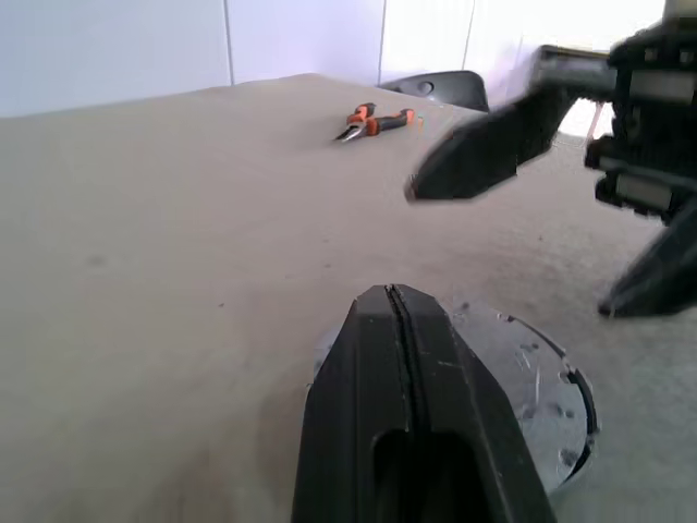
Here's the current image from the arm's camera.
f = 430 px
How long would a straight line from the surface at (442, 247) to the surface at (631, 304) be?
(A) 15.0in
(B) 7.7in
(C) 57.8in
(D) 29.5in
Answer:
(B) 7.7in
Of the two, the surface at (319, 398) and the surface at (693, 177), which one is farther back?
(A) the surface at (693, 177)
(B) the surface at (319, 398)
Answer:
(A) the surface at (693, 177)
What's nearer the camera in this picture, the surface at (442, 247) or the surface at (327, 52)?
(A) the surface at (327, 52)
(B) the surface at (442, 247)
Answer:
(B) the surface at (442, 247)
